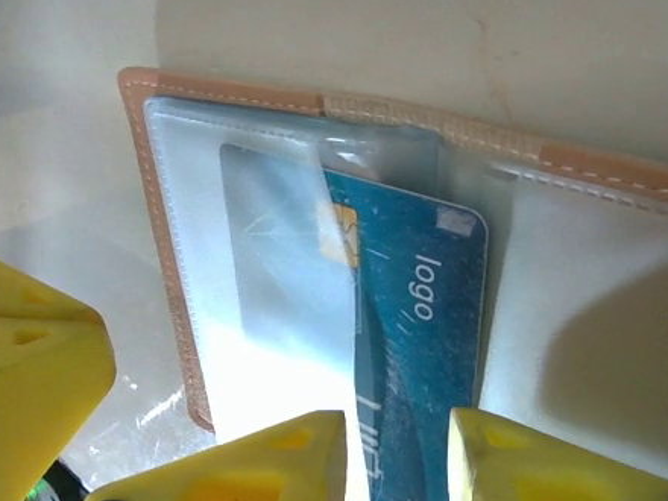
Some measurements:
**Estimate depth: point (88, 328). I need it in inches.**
4.8in

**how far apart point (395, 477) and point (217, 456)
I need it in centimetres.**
6.0cm

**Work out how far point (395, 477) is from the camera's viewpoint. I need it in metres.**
0.126m

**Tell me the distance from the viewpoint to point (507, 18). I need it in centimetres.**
7.7cm

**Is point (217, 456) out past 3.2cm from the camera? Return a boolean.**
true

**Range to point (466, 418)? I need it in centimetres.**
8.5cm

